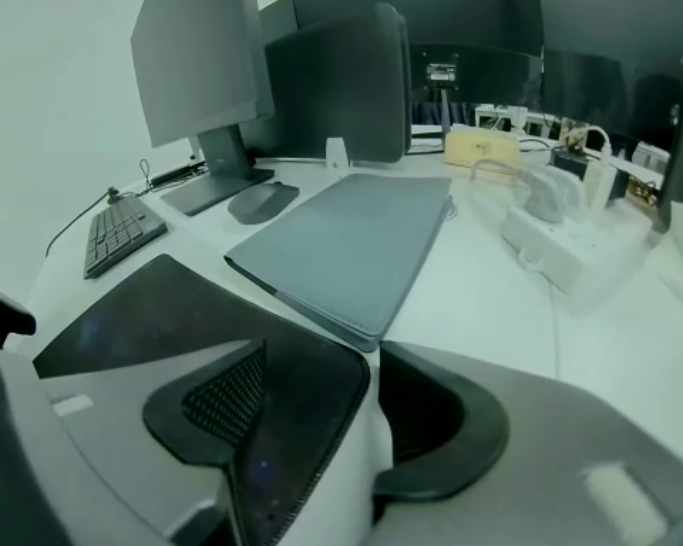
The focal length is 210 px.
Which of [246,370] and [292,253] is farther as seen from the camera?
[292,253]

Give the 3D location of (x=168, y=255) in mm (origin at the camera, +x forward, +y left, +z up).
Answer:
(199, 195, 14)

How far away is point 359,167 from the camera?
34.5cm

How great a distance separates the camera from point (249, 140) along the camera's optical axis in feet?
1.502

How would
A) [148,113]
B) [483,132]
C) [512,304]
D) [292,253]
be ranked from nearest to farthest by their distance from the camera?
[512,304] < [292,253] < [483,132] < [148,113]

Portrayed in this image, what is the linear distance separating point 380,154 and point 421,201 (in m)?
0.157

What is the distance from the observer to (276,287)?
0.142m

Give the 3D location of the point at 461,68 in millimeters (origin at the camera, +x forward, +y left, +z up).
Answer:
(316, -283, 432)

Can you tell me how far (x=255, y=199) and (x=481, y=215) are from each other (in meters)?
0.254

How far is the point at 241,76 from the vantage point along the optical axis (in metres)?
0.128

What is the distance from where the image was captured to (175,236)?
23.2 centimetres

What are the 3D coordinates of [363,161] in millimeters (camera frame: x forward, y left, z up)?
(333, -41, 188)

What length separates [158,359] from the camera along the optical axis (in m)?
0.110

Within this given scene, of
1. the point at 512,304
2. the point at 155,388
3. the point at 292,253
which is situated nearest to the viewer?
the point at 155,388

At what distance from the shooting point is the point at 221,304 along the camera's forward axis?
143mm

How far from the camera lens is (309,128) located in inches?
13.45

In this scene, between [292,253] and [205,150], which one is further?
[205,150]

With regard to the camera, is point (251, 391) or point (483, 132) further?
point (483, 132)

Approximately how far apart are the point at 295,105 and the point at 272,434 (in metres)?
0.459

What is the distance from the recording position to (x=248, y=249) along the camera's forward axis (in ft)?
0.583

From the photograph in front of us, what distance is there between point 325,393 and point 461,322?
8.6cm

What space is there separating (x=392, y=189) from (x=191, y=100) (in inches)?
11.27

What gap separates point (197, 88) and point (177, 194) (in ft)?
0.872
